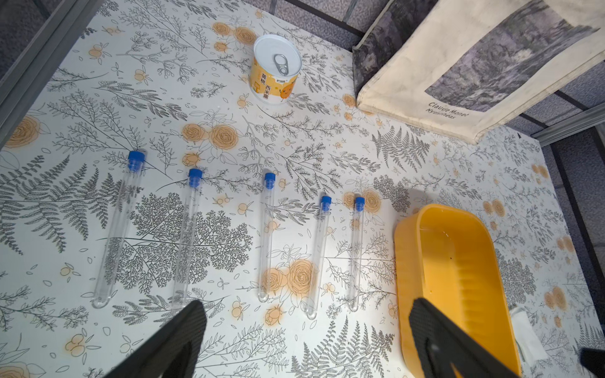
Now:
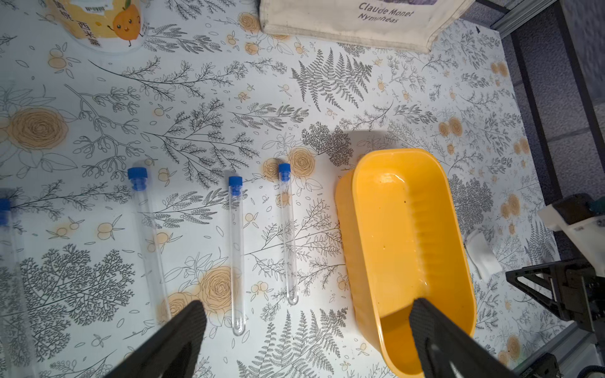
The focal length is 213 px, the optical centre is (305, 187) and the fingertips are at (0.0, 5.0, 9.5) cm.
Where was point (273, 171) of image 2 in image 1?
[350, 201]
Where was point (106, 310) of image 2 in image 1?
[230, 263]
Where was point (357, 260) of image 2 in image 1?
[412, 289]
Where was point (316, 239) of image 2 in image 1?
[375, 264]
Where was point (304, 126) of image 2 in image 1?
[376, 175]
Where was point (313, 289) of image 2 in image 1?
[368, 306]
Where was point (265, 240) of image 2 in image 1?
[338, 251]
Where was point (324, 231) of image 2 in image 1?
[382, 260]
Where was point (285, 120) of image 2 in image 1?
[363, 168]
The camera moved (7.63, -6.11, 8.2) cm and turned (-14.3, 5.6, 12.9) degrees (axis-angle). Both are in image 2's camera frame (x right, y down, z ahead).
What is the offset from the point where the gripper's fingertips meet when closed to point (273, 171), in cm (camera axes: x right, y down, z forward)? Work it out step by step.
In image 1: (350, 201)
Lens distortion: small
Without the rotation = (350, 201) rotated by (14.3, -5.6, -12.9) degrees = (325, 140)
Shift in x = 325 - 273 = 52 px
Pixels from centre = 325 - 305 = 20 px
Depth = (focal length * move right - pixels from centre * move ahead) / shift = (213 * 7.63 - 20 * 8.2) / 52 = (1625.19 - 164) / 52 = 1461.19 / 52 = 28.1 cm
Right of the camera = (x - centre x) * depth / focal length = (273 - 305) * 28.1 / 213 = -4.2 cm
Down from the camera = (y - centre y) * depth / focal length = (171 - 187) * 28.1 / 213 = -2.1 cm
Offset = (right, down, depth) - fingertips = (-4.2, -2.1, 28.1) - (0.0, 5.0, 9.5) = (-4.2, -7.1, 18.6) cm
Between the fingers? no
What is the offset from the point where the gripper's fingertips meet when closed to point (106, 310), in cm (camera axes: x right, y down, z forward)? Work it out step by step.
In image 1: (230, 263)
Lens distortion: small
Without the rotation = (230, 263) rotated by (14.3, -5.6, -12.9) degrees = (224, 225)
Shift in x = 224 - 106 = 118 px
Pixels from centre = 224 - 305 = -81 px
Depth = (focal length * move right - pixels from centre * move ahead) / shift = (213 * 7.63 - (-81) * 8.2) / 118 = (1625.19 - (-664.2)) / 118 = 2289.39 / 118 = 19.4 cm
Right of the camera ≈ -18.3 cm
Down from the camera ≈ 10.5 cm
Offset = (right, down, depth) - fingertips = (-18.3, 10.5, 19.4) - (0.0, 5.0, 9.5) = (-18.3, 5.5, 9.9) cm
Between the fingers? no
